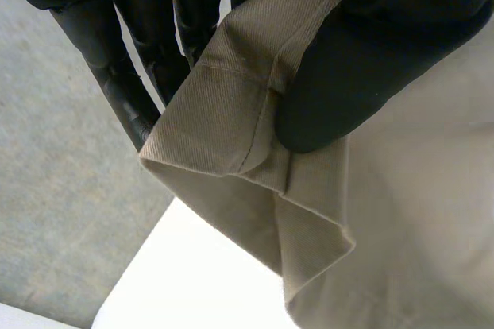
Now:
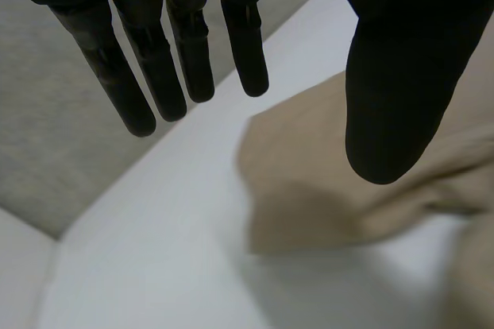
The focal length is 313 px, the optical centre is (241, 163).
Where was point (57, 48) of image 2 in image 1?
[56, 145]
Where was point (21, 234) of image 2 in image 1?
out of view
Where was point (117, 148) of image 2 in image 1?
[130, 223]
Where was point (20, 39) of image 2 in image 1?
[20, 145]
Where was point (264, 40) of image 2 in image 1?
hidden
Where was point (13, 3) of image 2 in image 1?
[9, 115]
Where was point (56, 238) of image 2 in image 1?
[87, 327]
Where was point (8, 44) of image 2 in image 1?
[10, 153]
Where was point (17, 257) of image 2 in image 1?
out of view
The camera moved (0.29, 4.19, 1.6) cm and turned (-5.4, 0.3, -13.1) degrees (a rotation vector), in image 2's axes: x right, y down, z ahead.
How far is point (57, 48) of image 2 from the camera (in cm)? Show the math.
Same point in image 1: (56, 145)
Lens distortion: small
Without the rotation = (56, 145) rotated by (5.4, -0.3, 13.1) degrees = (63, 73)
Disparity in y = 73 - 48 = 25 px
Pixels from centre = 73 - 163 = -90 px
Depth = (focal length · move down - pixels from centre · move ahead) / disparity = (313 · 4.19 - (-90) · 1.6) / 25 = (1311.47 - (-144)) / 25 = 1455.47 / 25 = 58.2 cm
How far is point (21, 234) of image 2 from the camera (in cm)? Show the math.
Same point in image 1: out of view, so can't triangulate
Depth ≈ 60.4 cm
